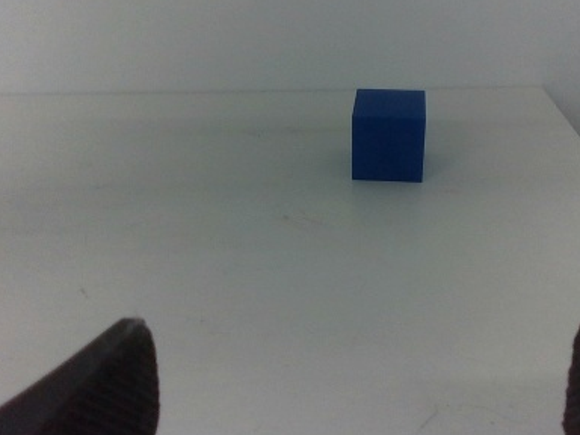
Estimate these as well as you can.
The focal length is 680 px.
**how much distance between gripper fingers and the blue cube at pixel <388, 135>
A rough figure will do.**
36 cm.

